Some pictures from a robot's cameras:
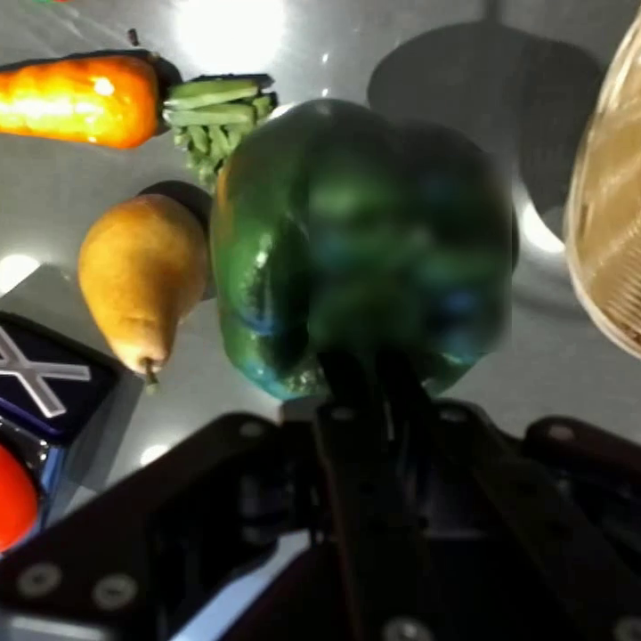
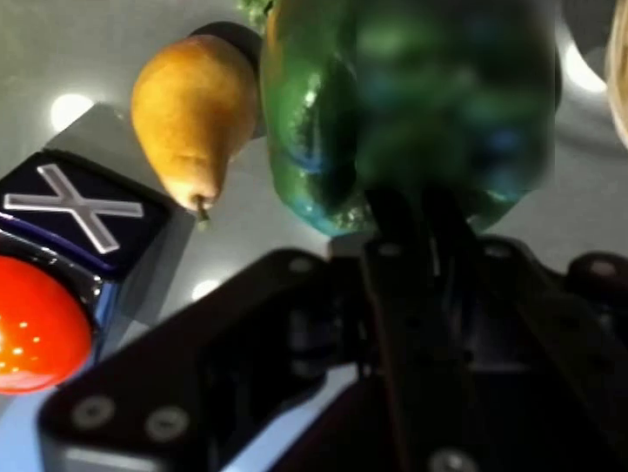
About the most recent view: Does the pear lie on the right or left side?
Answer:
left
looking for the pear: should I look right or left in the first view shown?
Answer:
left
